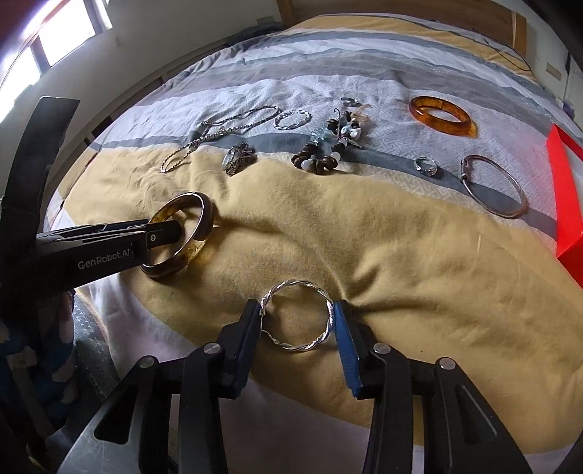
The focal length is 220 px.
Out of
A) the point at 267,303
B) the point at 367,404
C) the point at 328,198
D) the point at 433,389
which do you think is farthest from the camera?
the point at 328,198

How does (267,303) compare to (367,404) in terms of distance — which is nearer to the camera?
(367,404)

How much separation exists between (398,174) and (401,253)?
0.068m

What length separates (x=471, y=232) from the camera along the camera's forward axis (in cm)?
10.6

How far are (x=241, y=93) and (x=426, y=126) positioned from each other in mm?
278

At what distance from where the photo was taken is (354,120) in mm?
173

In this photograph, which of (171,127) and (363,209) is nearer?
(363,209)

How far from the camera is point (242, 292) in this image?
0.116m

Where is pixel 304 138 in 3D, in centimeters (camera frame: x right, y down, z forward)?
(0.6, -9.6, 18.0)

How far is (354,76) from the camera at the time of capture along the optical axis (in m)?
0.249

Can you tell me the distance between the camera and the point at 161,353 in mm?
105

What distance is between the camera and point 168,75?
1.010 meters

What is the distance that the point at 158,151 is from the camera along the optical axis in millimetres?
247

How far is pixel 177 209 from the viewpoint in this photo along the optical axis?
6.52 inches

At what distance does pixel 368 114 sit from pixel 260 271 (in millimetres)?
188

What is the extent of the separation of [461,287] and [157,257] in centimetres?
19.6

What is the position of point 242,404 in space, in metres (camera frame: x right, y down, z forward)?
(-0.026, 0.074, 0.087)
